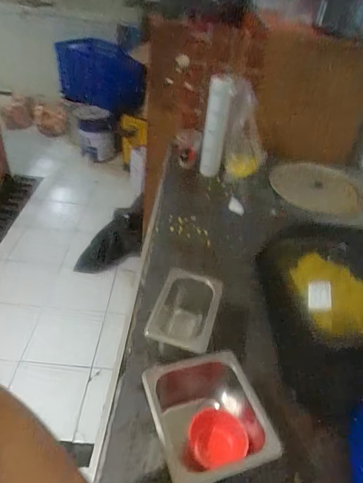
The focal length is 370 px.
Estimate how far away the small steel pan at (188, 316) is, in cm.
70.5
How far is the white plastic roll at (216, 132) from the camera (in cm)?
127.8
